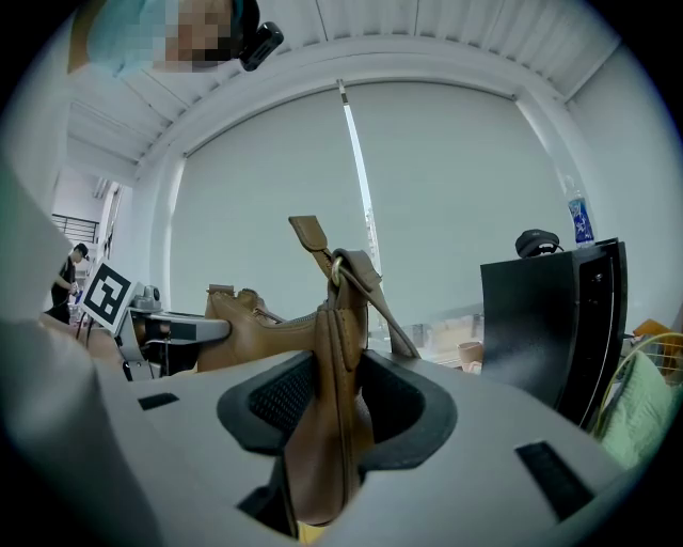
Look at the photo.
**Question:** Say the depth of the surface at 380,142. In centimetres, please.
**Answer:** Approx. 81 centimetres.

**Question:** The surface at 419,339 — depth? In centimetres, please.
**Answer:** Approx. 108 centimetres.

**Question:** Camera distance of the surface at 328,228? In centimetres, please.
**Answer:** Approx. 86 centimetres.

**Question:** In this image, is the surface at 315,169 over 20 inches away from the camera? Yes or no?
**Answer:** Yes.

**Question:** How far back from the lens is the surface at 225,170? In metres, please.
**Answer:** Approx. 1.01 metres.

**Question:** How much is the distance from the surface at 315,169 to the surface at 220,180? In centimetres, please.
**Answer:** Approx. 83 centimetres.

